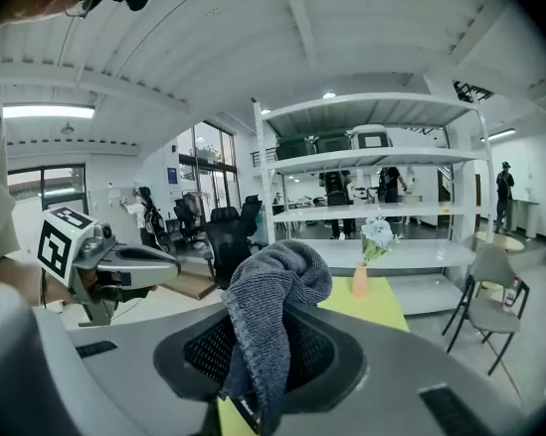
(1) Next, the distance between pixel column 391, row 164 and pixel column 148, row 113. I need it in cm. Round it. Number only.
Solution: 350
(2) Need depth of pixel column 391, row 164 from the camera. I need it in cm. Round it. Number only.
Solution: 131
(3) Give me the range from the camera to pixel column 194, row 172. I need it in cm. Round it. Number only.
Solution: 467
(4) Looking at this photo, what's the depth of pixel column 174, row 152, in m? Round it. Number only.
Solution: 3.74
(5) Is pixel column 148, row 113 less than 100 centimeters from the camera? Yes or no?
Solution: no
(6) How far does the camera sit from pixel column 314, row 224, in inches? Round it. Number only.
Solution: 187
